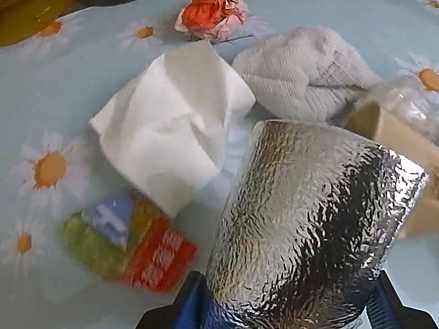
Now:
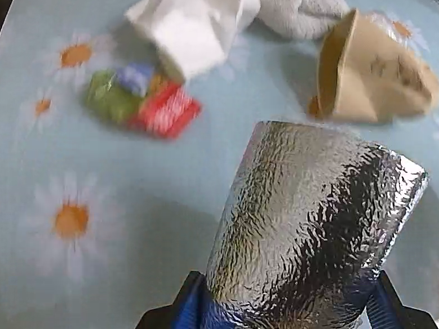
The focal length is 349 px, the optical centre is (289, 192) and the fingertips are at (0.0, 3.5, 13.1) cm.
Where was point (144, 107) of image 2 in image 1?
[127, 265]
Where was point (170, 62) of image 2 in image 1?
[150, 201]
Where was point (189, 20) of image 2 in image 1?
[166, 133]
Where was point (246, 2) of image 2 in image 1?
[235, 101]
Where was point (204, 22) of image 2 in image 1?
[185, 133]
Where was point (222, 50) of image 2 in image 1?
[214, 164]
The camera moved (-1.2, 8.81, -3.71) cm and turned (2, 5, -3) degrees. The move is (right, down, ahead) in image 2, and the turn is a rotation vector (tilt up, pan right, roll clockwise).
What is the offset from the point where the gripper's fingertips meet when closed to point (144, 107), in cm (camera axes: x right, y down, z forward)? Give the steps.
In image 1: (127, 265)
Lens distortion: too large to triangulate
Depth by eye ≈ 18.9 cm
Right of the camera ≈ -8.6 cm
Down from the camera ≈ -5.0 cm
Offset = (right, down, depth) - fingertips = (-8.6, -5.0, 18.9) - (0.0, 3.5, 13.1) = (-8.6, -8.5, 5.8) cm
If I closed now, would that point be between the fingertips? no
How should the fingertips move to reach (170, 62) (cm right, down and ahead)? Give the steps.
In image 1: (150, 201)
Lens distortion: too large to triangulate
Depth by eye ≈ 20.3 cm
Right of the camera ≈ -7.6 cm
Down from the camera ≈ -8.4 cm
Offset = (right, down, depth) - fingertips = (-7.6, -8.4, 20.3) - (0.0, 3.5, 13.1) = (-7.6, -11.9, 7.2) cm
If I closed now, would that point be between the fingertips? no
